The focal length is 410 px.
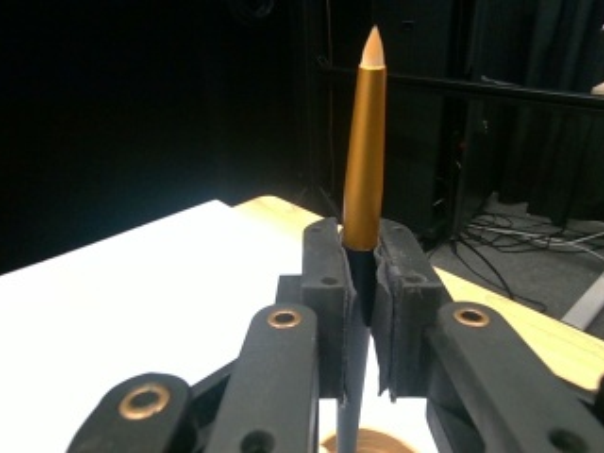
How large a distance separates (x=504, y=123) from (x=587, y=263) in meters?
0.676

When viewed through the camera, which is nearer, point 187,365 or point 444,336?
point 444,336

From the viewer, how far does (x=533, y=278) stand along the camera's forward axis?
1.512 meters

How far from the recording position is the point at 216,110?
1285 millimetres

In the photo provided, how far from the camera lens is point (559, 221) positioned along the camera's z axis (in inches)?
71.78

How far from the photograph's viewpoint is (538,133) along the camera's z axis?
182.0cm

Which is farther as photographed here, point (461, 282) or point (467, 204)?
point (467, 204)

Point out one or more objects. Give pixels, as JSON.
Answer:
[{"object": "pen", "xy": [365, 142]}]

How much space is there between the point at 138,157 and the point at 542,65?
63.15 inches

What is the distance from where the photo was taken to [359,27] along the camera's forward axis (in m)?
1.331

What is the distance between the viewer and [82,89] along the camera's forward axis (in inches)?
39.00

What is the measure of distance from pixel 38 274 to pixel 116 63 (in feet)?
2.371

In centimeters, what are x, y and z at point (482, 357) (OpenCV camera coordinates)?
(2.7, 1.9, 6.0)

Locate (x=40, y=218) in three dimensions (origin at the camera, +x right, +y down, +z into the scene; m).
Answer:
(-0.631, -0.020, 1.013)

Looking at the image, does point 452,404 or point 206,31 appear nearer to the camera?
point 452,404

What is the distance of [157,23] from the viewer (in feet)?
3.538

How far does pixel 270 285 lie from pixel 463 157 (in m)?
1.263

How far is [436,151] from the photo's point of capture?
1466 millimetres
